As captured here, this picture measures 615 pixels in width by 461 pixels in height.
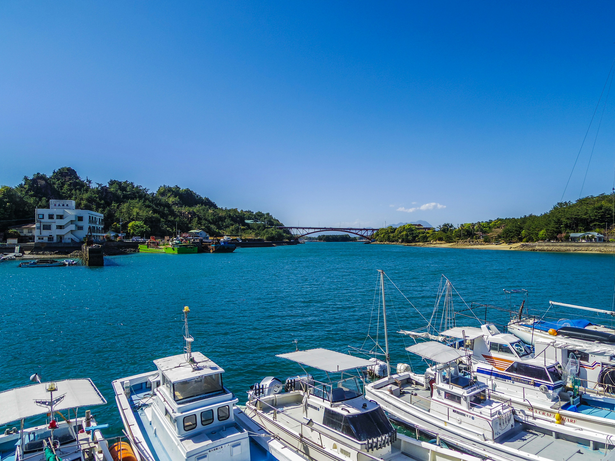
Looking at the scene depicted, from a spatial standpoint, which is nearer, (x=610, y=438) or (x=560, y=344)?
(x=610, y=438)

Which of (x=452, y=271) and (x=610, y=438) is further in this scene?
(x=452, y=271)

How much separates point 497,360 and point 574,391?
3.25 meters

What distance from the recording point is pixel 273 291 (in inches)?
1768

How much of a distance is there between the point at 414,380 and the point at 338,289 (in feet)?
100

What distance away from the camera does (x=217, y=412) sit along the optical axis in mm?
10195

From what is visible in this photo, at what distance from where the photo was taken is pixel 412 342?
2494 cm

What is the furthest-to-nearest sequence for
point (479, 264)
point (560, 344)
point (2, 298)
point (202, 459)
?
1. point (479, 264)
2. point (2, 298)
3. point (560, 344)
4. point (202, 459)

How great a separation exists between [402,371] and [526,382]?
18.8 ft

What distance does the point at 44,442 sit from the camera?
9.51 metres

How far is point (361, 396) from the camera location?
11.6m

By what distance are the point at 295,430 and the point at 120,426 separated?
7.87 m

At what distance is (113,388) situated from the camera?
16234mm

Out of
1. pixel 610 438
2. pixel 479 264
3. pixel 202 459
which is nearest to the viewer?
pixel 202 459

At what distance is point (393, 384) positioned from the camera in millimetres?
15844

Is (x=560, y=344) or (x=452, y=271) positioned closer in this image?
(x=560, y=344)

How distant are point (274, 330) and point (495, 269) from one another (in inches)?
2169

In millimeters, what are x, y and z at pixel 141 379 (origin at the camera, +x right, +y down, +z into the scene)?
(-7102, 6381, 14820)

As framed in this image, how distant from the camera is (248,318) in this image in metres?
31.2

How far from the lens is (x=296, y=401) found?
555 inches

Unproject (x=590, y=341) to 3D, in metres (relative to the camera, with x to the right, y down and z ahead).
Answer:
(14.83, 5.83, 18.11)

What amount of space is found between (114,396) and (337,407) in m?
12.6

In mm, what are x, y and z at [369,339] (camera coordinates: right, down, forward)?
(4628, 8178, 25984)
